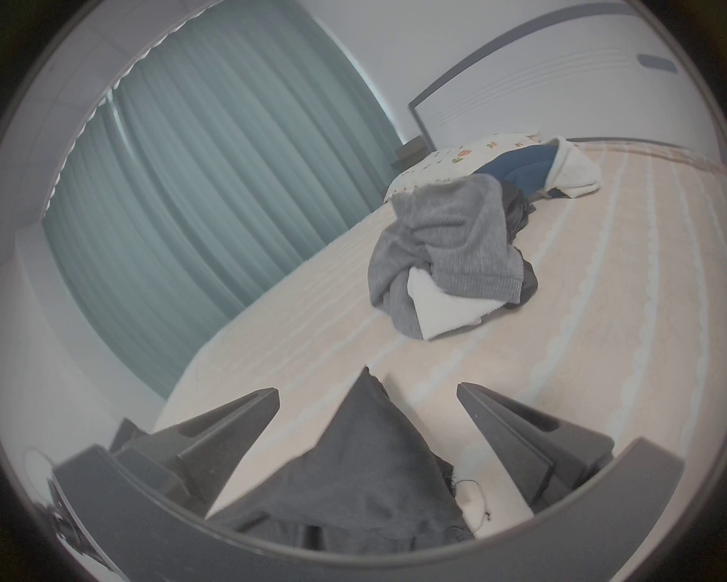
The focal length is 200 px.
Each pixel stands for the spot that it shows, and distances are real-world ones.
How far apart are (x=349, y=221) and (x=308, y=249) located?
35.7cm

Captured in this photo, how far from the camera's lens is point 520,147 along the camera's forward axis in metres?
0.474

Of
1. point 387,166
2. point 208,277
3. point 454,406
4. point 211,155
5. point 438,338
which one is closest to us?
point 454,406

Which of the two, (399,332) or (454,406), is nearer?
(454,406)

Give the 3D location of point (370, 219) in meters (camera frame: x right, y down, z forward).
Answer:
(0.039, -0.359, 0.944)

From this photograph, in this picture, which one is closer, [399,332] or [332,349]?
[399,332]

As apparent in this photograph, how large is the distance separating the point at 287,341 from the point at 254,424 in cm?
37.3

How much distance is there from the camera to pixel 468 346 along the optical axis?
18.1 cm

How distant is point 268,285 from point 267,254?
0.237 meters

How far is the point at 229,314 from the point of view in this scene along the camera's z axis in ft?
4.408

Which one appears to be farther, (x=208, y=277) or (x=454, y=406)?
(x=208, y=277)

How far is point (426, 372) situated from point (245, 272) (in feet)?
4.733

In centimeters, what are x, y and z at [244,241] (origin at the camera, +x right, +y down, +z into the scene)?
(-81.6, -34.1, 121.0)

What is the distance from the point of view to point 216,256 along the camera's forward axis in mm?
1179

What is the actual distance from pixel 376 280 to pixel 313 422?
0.213 metres

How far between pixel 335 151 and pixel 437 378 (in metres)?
1.473

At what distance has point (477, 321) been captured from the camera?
0.177 meters

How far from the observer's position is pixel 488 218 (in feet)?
0.560

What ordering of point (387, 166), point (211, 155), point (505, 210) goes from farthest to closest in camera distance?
point (387, 166), point (211, 155), point (505, 210)

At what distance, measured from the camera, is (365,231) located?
79.5 cm

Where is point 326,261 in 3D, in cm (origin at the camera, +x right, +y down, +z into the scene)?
(-14.7, -11.9, 77.6)

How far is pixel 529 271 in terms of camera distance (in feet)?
0.554

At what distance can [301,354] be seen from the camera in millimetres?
342
